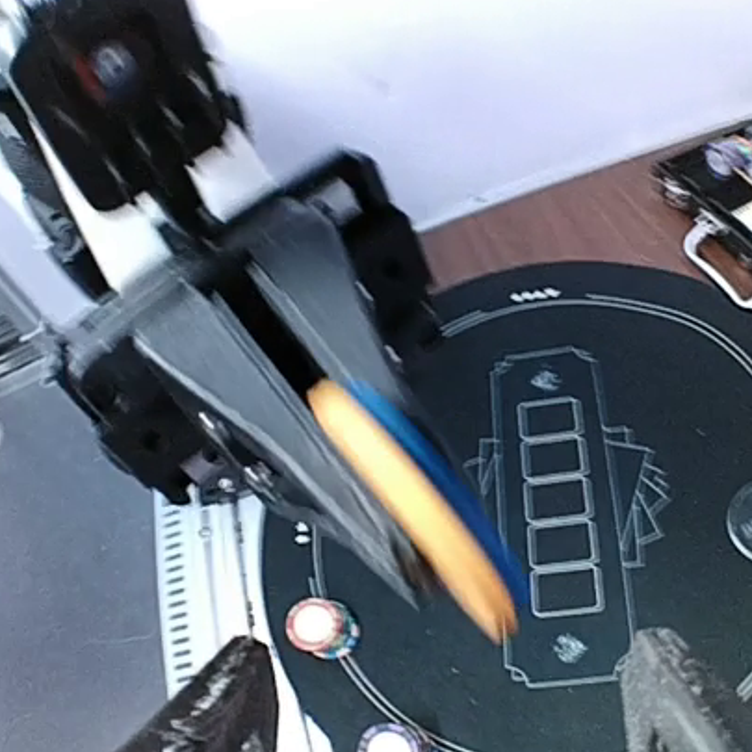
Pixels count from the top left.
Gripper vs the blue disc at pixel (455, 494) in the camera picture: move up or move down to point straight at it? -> up
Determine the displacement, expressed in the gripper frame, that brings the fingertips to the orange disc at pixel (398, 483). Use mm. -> left: 8, then up: 25, then forward: 18
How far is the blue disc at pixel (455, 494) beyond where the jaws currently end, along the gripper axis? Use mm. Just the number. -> 20
